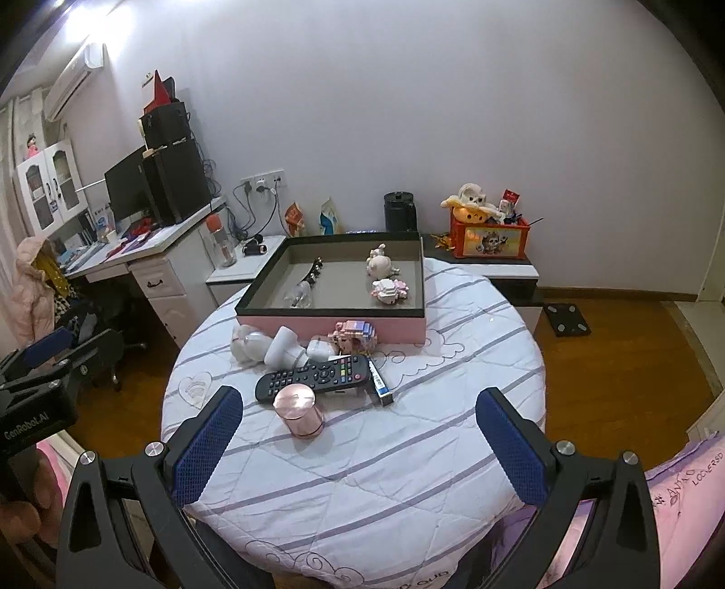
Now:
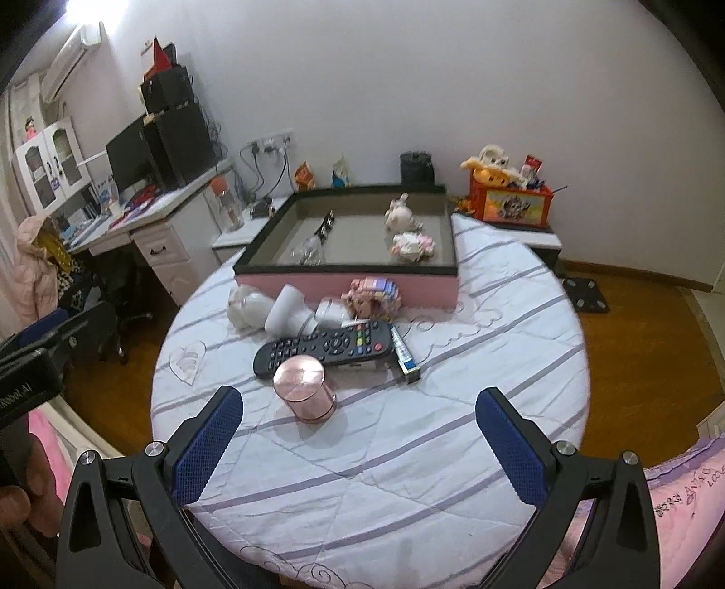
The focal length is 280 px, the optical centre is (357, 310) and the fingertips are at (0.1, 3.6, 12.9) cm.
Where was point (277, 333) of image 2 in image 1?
[275, 366]
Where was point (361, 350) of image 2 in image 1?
[344, 379]
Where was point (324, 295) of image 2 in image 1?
[313, 335]
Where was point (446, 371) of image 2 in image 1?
[414, 395]
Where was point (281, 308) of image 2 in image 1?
[278, 346]
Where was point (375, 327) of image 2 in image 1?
[355, 361]
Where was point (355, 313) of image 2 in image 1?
[339, 350]
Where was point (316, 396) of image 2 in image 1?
[308, 415]
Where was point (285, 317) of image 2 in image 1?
[281, 353]
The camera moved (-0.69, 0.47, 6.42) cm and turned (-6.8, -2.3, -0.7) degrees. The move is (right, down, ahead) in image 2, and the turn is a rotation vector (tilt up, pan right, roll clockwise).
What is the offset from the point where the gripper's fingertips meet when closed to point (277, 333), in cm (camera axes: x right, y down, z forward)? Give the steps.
In image 1: (275, 366)
Lens distortion: too large to triangulate
Estimated depth ≈ 29.2 cm
Right of the camera ≈ -8.6 cm
Down from the camera ≈ 2.5 cm
From the fingertips = (right, down, depth) - fingertips = (-8.6, 2.5, 29.2) - (0.1, 3.6, 12.9) = (-8.7, -1.1, 16.3) cm
Would closing now pinch that exact spot? no
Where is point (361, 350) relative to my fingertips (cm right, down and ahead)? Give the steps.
In image 1: (344, 379)
Lens distortion: small
Corrected for the turn = (344, 379) rotated by (6.8, 2.3, 0.7) degrees = (355, 344)
Disparity in x = 355 - 361 = -6 px, too small to triangulate
Estimated depth ≈ 25.4 cm
Right of the camera = (x - centre x) × depth / focal length = (361 - 357) × 25.4 / 280 = 0.4 cm
Down from the camera = (y - centre y) × depth / focal length = (350 - 310) × 25.4 / 280 = 3.6 cm
From the fingertips = (right, down, depth) - fingertips = (0.4, 3.6, 25.4) - (0.1, 3.6, 12.9) = (0.3, 0.0, 12.5) cm
Would closing now pinch that exact spot? no
